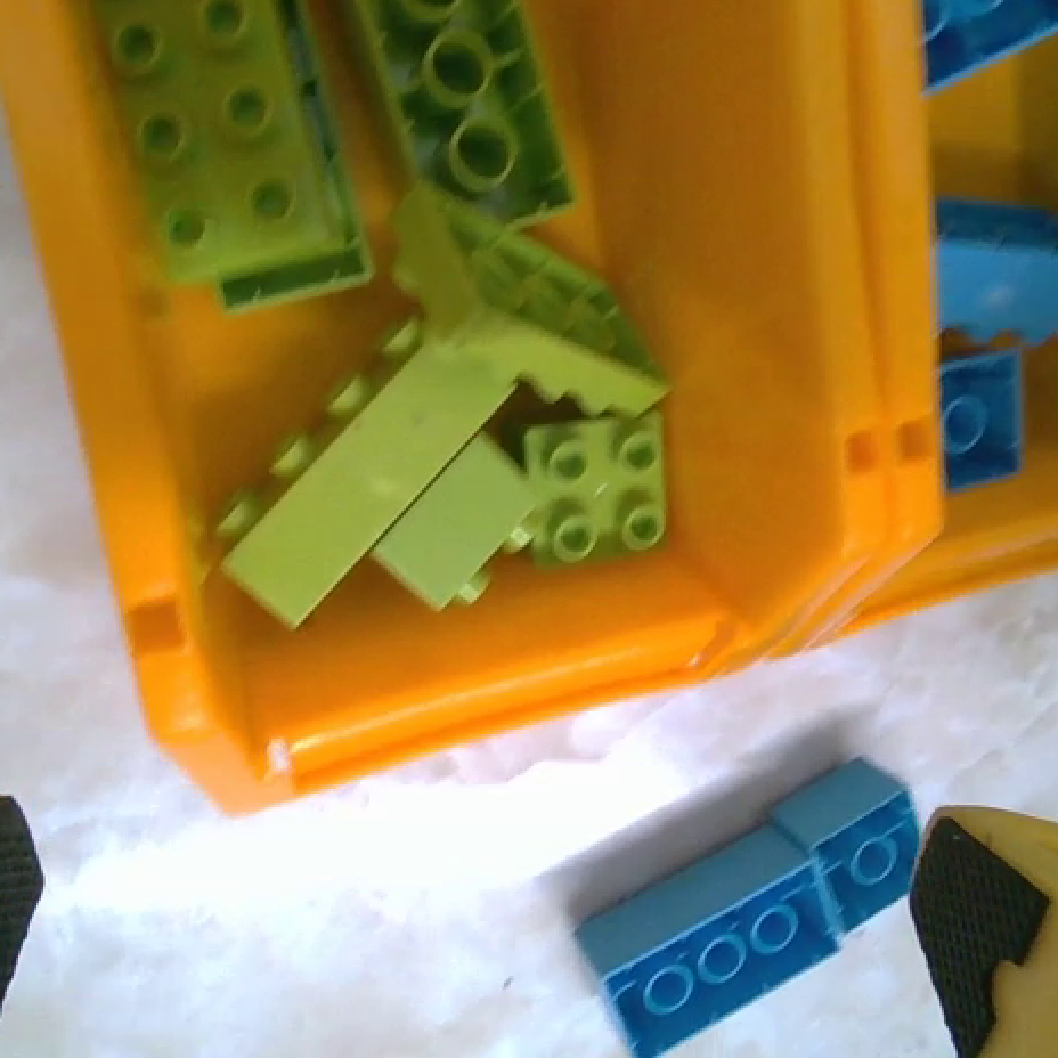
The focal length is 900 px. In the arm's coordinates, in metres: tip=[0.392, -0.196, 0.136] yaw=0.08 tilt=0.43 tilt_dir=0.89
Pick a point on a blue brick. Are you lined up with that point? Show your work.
Blue brick: pixel (730, 926)
Spot straight below the gripper: (323, 612)
Offset right in the image ~ 0.105 m
Offset up in the image ~ -0.093 m
Image right, in the arm's axes = (cos(yaw), sin(yaw)) = (cos(0.08), sin(0.08)) = (0.997, 0.080)
Image up, in the arm's axes = (-sin(yaw), cos(yaw)) = (-0.080, 0.997)
Move = offset right * image right + offset up * image up = 0.105 * (0.997, 0.080) + (-0.093) * (-0.080, 0.997) = (0.112, -0.084) m
New position = tip + move = (0.392, -0.196) + (0.112, -0.084) = (0.504, -0.280) m
Length of the move = sqrt(0.112**2 + (-0.084)**2) = 0.140 m
Lined up (within 0.02 m)? 0.140 >= 0.02, so no
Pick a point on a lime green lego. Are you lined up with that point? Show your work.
Lime green lego: pixel (208, 44)
Spot straight below the gripper: (323, 612)
Offset right in the image ~ -0.021 m
Offset up in the image ~ 0.107 m
Image right, in the arm's axes = (cos(yaw), sin(yaw)) = (cos(0.08), sin(0.08)) = (0.997, 0.080)
Image up, in the arm's axes = (-sin(yaw), cos(yaw)) = (-0.080, 0.997)
Move = offset right * image right + offset up * image up = -0.021 * (0.997, 0.080) + 0.107 * (-0.080, 0.997) = (-0.029, 0.105) m
New position = tip + move = (0.392, -0.196) + (-0.029, 0.105) = (0.363, -0.091) m
Length of the move = sqrt((-0.029)**2 + 0.105**2) = 0.109 m
Lined up (within 0.02 m)? 0.109 >= 0.02, so no
